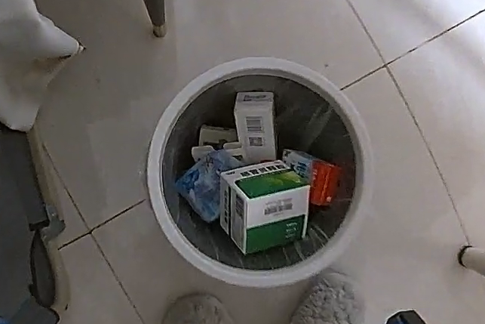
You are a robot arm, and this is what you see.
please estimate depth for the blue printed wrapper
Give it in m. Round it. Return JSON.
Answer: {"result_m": 0.59}
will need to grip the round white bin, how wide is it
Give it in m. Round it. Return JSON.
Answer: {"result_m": 0.25}
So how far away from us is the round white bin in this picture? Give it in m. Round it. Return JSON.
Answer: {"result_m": 0.54}
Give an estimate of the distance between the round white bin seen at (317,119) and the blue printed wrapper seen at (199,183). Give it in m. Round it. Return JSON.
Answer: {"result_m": 0.17}
